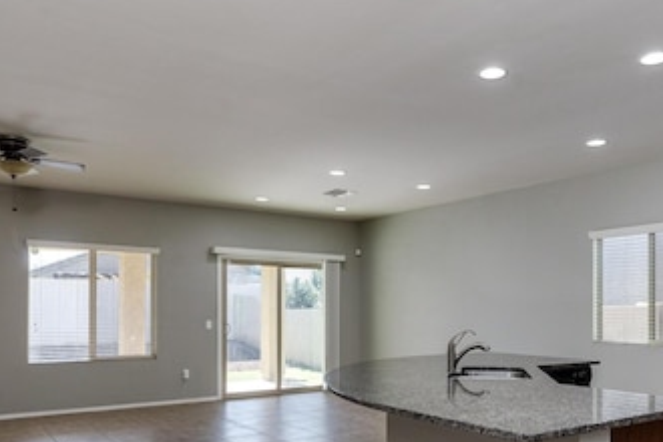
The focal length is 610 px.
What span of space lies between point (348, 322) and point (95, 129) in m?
5.60

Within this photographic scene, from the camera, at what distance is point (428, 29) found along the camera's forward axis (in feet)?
10.5

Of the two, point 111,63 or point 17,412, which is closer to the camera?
point 111,63

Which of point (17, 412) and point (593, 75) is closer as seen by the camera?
point (593, 75)

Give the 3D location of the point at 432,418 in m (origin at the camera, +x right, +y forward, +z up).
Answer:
(0.36, 2.08, -0.70)

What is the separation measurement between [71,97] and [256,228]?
4.84 m

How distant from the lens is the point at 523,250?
22.9 ft

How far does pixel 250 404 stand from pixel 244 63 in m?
5.56

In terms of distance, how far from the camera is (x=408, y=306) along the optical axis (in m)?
8.90

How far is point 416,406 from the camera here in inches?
89.1

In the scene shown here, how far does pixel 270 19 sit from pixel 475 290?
17.5ft

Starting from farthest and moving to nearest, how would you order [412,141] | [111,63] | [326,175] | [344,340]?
[344,340] → [326,175] → [412,141] → [111,63]

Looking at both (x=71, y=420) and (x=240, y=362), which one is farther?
(x=240, y=362)

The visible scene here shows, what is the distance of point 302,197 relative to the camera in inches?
316

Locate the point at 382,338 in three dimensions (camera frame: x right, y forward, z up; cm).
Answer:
(82, 942, -186)

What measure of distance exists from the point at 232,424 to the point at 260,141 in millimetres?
3288

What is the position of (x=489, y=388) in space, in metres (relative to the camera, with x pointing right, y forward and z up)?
(0.75, 2.78, -0.80)

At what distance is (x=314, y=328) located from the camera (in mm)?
9597

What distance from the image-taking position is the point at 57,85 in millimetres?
4184

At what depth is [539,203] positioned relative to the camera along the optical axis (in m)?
6.83

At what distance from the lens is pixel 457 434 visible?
245 cm

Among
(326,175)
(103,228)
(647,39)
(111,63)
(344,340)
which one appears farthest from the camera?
(344,340)

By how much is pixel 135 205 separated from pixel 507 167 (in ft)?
15.9
